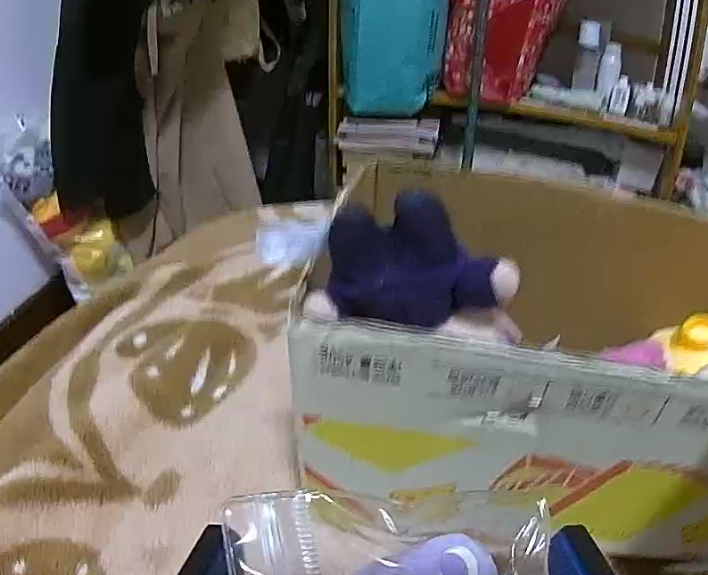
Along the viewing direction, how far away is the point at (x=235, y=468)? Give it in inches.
about 10.1 inches
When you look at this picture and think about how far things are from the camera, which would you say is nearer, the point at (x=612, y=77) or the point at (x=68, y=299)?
the point at (x=612, y=77)
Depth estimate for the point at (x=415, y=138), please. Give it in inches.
about 40.4 inches
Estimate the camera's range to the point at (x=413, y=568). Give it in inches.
about 3.9 inches
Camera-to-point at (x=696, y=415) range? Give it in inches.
about 5.9 inches
